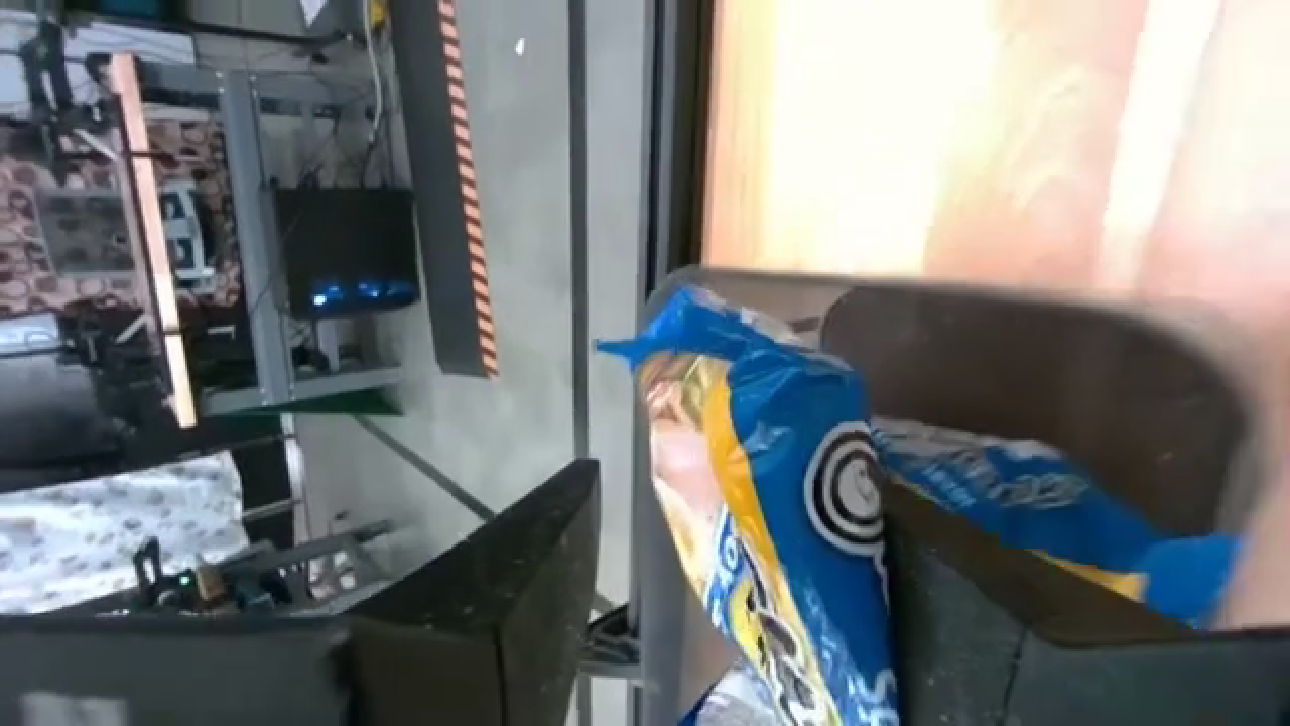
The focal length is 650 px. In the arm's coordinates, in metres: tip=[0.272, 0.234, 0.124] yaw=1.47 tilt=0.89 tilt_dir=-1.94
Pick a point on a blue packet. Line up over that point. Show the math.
Blue packet: at (777, 513)
Spot straight below the gripper: (1021, 393)
Gap right in the image ≈ 0.021 m (measured parallel to the ground, though from here the point appears left of the landing spot)
Gap up in the image ≈ 0.002 m
Image right, in the arm's axes = (cos(yaw), sin(yaw)) = (cos(1.47), sin(1.47)) = (0.101, 0.995)
Image up, in the arm's axes = (-sin(yaw), cos(yaw)) = (-0.995, 0.101)
Move = gap right · image right + gap up · image up = 0.021 · (0.101, 0.995) + 0.002 · (-0.995, 0.101) = (0.000, 0.021) m
Target = tip + move = (0.272, 0.234) + (0.000, 0.021) = (0.272, 0.255) m
Distance to move = √(0.000² + 0.021²) = 0.021 m
Already lined up (within 0.02 m)? 0.021 ≥ 0.02, so no
